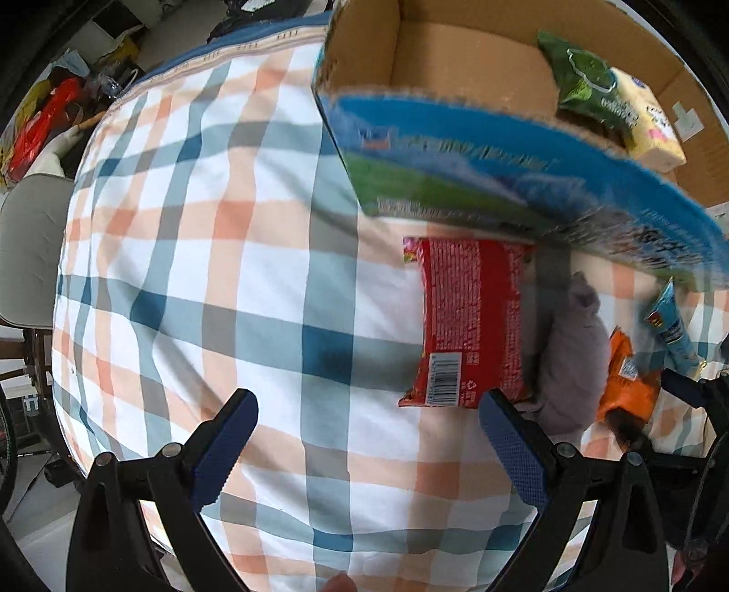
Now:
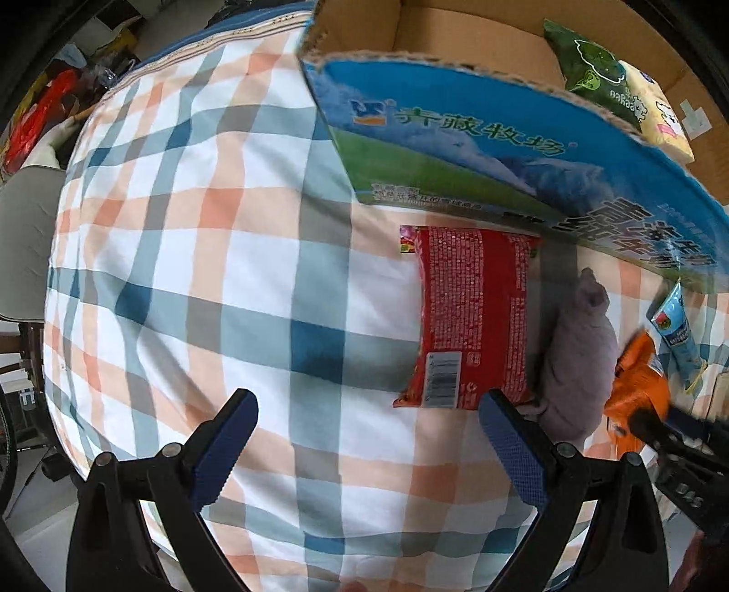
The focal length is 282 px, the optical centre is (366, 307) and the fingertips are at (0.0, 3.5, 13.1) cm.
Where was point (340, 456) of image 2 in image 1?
[349, 454]
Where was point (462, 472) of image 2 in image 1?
[464, 471]
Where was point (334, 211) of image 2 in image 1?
[341, 223]
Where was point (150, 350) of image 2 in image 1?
[165, 355]
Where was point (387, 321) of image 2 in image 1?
[393, 325]
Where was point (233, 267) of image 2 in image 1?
[246, 276]
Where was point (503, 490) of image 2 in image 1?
[504, 488]
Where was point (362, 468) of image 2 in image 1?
[369, 465]
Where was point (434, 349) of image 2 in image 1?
[436, 350]
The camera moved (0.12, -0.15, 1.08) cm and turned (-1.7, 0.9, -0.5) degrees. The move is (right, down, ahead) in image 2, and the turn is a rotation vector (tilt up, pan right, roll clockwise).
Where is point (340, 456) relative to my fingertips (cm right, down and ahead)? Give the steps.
Same point in image 1: (349, 454)
Lens distortion: too large to triangulate
Estimated depth ≈ 14.2 cm
Right of the camera ≈ -1.5 cm
Down from the camera ≈ 8.4 cm
Offset = (right, down, depth) − fingertips = (-1.5, 8.4, 14.2) − (0.0, 3.5, 13.1) = (-1.5, 4.9, 1.1) cm
If I closed now, would that point be between the fingertips? no
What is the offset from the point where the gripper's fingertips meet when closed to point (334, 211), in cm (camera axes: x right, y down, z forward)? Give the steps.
Same point in image 1: (341, 223)
Lens distortion: small
Without the rotation = (341, 223) rotated by (1.7, -0.9, 0.5) degrees = (337, 213)
Shift in x = 337 − 334 = 3 px, too small to triangulate
Estimated depth ≈ 14.1 cm
Right of the camera ≈ -1.7 cm
Down from the camera ≈ -5.1 cm
Offset = (right, down, depth) − fingertips = (-1.7, -5.1, 14.1) − (0.0, 3.5, 13.1) = (-1.7, -8.6, 1.0) cm
If I closed now, would that point be between the fingertips? no
